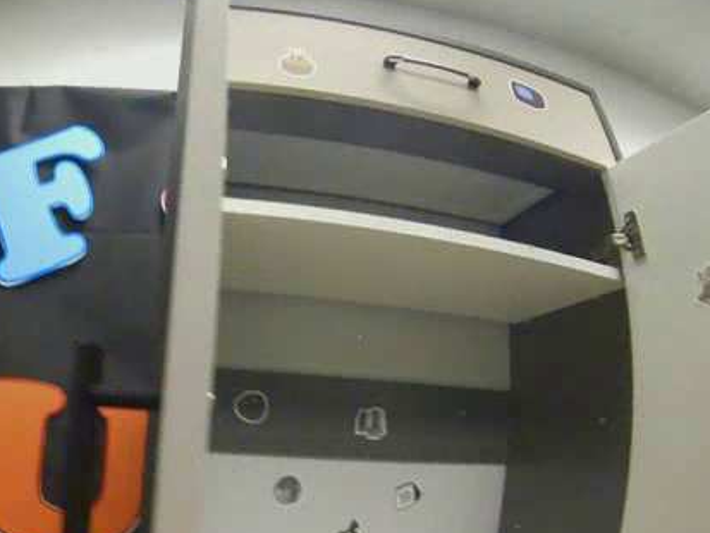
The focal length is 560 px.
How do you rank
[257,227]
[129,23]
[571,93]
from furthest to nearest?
[129,23], [571,93], [257,227]

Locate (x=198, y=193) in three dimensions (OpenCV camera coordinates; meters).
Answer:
(-0.051, -0.030, 0.183)

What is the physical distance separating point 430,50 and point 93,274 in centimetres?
63.9

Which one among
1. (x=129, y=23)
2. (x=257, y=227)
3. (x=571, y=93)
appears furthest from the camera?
(x=129, y=23)

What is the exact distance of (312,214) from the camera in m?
0.482

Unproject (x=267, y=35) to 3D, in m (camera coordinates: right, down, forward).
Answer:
(-0.070, -0.293, 0.557)

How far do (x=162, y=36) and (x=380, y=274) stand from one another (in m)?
1.128

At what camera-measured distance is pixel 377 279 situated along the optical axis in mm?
661

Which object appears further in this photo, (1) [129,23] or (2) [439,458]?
(1) [129,23]

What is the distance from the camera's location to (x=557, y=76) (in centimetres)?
67.2

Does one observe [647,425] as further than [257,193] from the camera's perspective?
No

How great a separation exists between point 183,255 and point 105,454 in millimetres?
700

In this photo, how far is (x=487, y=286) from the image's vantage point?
0.661 meters

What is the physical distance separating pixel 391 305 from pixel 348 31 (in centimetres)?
42.2

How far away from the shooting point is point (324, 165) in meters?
0.699

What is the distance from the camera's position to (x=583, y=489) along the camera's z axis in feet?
1.947

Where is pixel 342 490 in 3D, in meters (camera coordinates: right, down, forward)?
(-0.005, 0.344, 0.699)

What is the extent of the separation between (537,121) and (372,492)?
0.596 meters

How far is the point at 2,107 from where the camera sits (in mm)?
887

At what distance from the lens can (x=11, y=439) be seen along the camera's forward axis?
2.137 feet

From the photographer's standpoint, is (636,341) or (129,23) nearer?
(636,341)

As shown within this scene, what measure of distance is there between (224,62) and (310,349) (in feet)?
1.898

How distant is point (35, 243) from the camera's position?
0.798 meters
